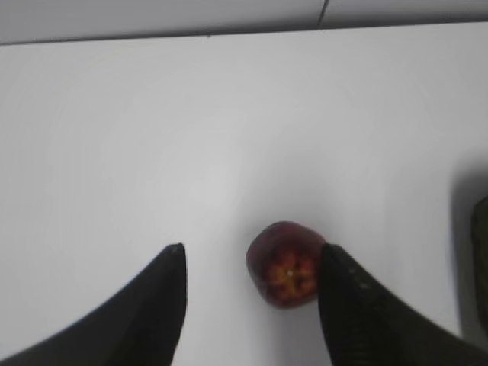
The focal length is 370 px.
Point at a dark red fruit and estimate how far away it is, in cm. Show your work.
Position in the image: (284, 255)
Edges: (275, 305), (291, 222)
Apparent size = √((291 − 275)² + (305 − 222)²) = 85 px
Real size ≈ 6.8 cm
Distance = focal length × real size / apparent size = 370 × 6.8 / 85 = 29.6 cm
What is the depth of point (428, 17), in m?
0.40
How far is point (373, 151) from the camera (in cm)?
36.6
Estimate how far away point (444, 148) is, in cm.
36.3
